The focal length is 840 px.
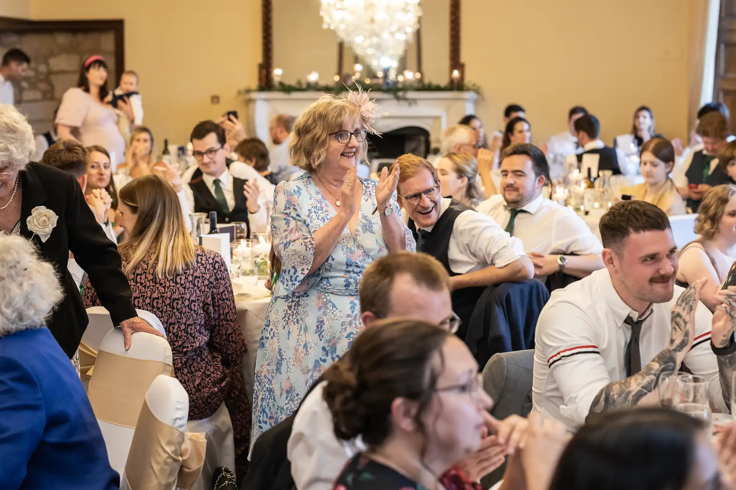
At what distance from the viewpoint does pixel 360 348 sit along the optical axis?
1283 millimetres

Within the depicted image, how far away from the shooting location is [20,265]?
77.5 inches

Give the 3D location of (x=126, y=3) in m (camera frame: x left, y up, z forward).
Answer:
(3.09, 3.10, 10.79)

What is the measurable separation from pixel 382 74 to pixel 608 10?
2.95 m

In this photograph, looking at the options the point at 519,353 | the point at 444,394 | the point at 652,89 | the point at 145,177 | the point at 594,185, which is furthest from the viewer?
the point at 652,89

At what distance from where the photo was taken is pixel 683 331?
2012mm

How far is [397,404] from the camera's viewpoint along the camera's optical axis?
4.04 ft

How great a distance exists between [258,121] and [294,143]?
812 centimetres

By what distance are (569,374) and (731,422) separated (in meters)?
0.41

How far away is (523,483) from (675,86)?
1015 cm

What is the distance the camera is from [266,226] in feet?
16.8

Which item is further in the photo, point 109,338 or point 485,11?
point 485,11

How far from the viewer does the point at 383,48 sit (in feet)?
31.1

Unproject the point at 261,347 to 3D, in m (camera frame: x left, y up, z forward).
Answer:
(0.36, -0.34, 2.83)

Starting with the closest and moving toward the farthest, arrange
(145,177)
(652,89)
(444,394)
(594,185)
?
(444,394) < (145,177) < (594,185) < (652,89)

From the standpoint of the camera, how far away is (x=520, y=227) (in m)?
4.31

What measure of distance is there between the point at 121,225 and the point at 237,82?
7.59 metres

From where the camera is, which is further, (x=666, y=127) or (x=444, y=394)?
(x=666, y=127)

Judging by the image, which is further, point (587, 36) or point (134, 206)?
point (587, 36)

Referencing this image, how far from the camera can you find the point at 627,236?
231 cm

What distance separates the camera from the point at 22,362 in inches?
72.4

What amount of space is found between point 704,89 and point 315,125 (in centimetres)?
846

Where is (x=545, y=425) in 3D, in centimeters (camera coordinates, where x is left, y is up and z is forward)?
(-29, -30, 139)
